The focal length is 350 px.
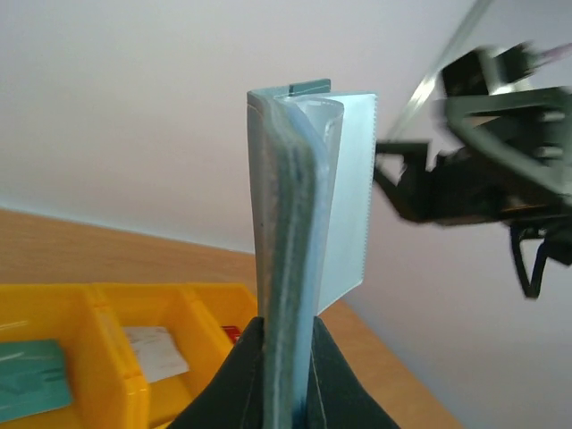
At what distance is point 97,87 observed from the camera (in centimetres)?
53.5

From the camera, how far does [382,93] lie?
904 millimetres

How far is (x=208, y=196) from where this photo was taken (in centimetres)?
76.2

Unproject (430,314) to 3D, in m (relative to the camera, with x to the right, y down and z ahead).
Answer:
(0.347, 0.241, 0.820)

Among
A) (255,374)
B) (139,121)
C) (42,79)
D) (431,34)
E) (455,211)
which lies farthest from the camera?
(431,34)

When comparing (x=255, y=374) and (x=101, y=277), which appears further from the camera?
(x=101, y=277)

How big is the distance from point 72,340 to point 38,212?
1.072ft

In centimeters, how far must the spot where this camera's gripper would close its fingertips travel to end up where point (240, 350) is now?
2.5

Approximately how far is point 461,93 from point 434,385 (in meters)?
0.730

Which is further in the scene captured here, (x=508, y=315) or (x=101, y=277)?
(x=508, y=315)

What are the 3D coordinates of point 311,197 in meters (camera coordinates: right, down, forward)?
(0.006, -0.003, 0.069)

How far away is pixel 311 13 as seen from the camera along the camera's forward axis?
0.674m

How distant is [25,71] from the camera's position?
1.567 ft

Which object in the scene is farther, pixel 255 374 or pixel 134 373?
pixel 134 373

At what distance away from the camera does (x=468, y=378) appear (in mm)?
737

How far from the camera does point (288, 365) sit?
7.0 cm

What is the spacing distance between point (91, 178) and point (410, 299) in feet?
2.449

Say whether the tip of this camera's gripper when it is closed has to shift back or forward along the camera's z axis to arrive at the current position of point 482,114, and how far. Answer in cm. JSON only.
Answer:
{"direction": "forward", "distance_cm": 8.1}

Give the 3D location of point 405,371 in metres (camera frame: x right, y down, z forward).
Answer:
(0.274, 0.358, 0.779)

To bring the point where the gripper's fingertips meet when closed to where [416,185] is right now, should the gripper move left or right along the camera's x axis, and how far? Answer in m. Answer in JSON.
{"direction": "right", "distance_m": 0.101}

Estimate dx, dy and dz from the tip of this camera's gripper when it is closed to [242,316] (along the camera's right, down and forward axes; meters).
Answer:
(-0.063, 0.127, 0.442)

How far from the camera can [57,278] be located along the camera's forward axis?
18.22 inches

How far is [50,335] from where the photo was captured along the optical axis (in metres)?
0.355

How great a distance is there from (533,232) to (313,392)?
25.2 centimetres

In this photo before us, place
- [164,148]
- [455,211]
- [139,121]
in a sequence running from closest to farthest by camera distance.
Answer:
[455,211] → [139,121] → [164,148]

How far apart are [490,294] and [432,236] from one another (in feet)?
0.596
